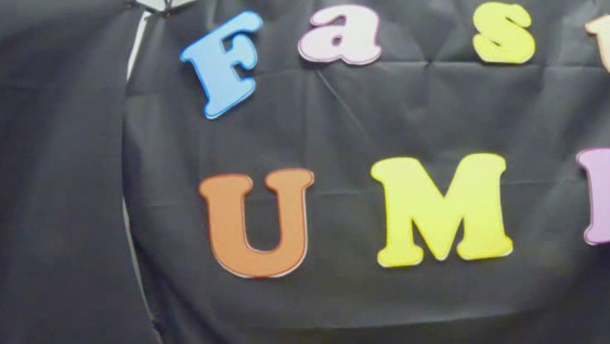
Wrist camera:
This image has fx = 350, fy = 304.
Along the camera's viewing axis, point [372, 302] is eight hundred millimetres out.
Between point [372, 302] and point [239, 199], the distance is four hundred fifty-eight millimetres.
Point [535, 83] is at a depth of seven hundred forty-eight millimetres.
The extra depth of point [239, 199] over point [377, 290] is one hundred twenty-four millimetres.
The 3D distance between point [273, 341] and point [556, 12] comes to one thousand three hundred sixty-five millimetres.
From where the picture was taken, point [273, 341] is about eight hundred sixty-one millimetres away.
The camera is separated from point [275, 79] by nine hundred thirty-four millimetres.
